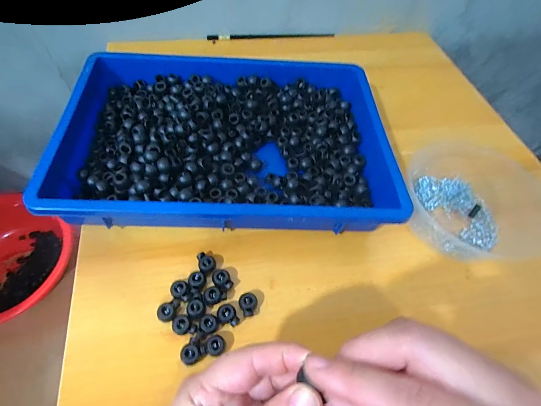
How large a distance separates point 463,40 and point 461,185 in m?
0.443

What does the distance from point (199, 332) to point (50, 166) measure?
21.8 cm

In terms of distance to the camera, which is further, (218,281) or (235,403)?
(218,281)

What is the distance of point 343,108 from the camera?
1.411 ft

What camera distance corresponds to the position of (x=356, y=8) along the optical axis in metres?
0.562

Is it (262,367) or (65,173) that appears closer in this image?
(262,367)

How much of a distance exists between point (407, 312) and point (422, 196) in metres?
0.143

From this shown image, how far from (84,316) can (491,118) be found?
1.970 ft

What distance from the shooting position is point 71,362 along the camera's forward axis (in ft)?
0.799

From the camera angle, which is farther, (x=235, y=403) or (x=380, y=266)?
(x=380, y=266)

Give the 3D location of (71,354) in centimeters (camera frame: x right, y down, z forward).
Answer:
(-17.3, 13.1, 24.7)

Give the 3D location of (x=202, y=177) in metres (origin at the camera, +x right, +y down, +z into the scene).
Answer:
(-0.080, -0.030, 0.347)

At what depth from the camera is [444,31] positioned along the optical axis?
2.085 feet

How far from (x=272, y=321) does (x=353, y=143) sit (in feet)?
0.774

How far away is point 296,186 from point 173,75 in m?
0.230

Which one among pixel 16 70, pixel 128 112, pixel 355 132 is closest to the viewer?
pixel 128 112

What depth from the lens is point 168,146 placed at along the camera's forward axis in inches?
13.60

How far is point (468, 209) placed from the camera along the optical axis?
0.386 meters

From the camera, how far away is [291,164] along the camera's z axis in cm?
38.0

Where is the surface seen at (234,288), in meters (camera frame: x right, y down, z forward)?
(-0.037, 0.085, 0.303)

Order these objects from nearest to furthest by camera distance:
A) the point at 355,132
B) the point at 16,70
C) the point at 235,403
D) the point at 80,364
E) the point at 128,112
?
the point at 235,403, the point at 80,364, the point at 128,112, the point at 355,132, the point at 16,70

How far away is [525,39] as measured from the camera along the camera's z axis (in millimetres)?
700

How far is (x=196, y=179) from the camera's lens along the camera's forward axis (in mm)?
342
